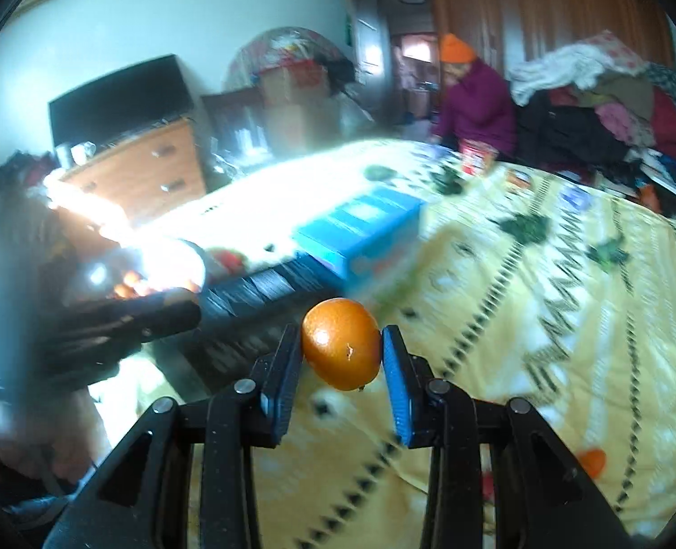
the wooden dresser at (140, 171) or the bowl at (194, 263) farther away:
the wooden dresser
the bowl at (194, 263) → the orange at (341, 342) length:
41 centimeters
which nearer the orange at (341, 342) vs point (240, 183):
the orange at (341, 342)
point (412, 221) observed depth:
34 centimeters
